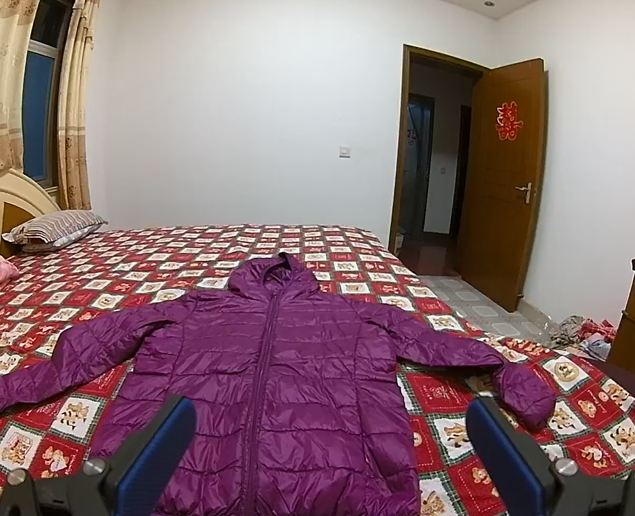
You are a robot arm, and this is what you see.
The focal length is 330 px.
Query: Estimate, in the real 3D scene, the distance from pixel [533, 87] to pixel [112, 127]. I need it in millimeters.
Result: 3269mm
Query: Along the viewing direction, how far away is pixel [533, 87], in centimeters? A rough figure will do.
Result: 179cm
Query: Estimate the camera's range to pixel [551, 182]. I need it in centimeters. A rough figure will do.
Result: 185cm
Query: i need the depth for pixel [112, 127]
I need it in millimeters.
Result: 2139mm
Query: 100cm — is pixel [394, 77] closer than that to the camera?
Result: No
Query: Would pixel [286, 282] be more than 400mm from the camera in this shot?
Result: Yes
